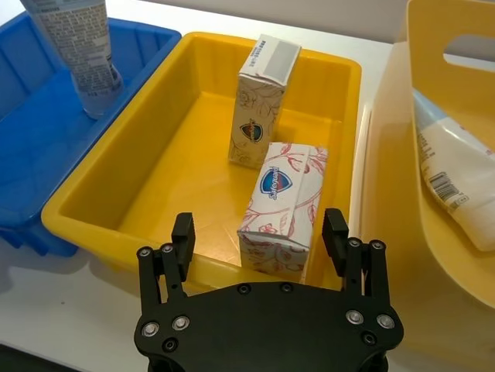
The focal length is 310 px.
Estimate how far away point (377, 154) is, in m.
0.249
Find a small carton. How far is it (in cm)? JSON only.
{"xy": [282, 206], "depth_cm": 14.4}
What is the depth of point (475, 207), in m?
0.241
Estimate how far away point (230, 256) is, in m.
0.237
